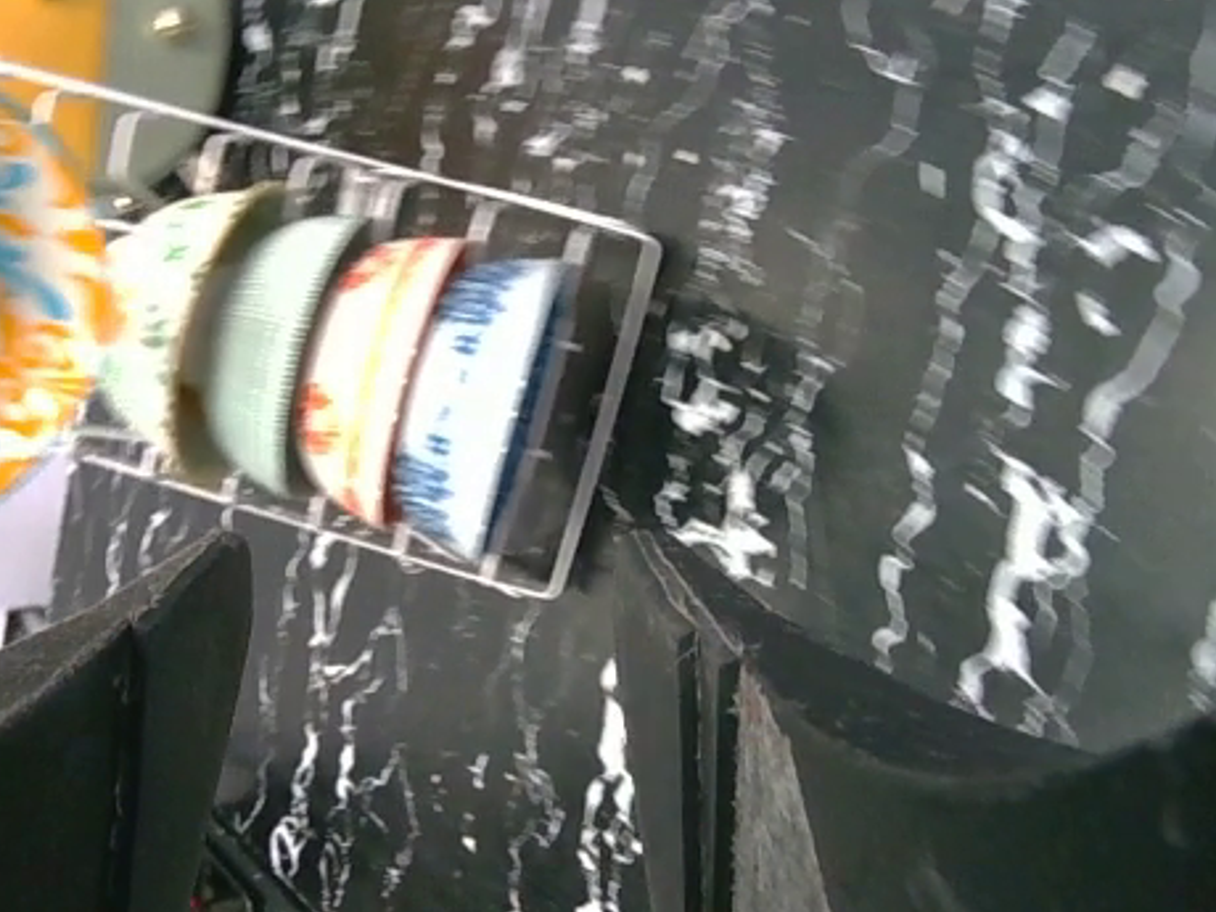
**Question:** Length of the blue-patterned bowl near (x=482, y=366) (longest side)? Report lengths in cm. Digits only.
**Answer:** 10.0

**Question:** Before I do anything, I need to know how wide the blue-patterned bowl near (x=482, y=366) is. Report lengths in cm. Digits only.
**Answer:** 4.0

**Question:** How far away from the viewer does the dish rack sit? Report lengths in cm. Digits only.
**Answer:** 43.4

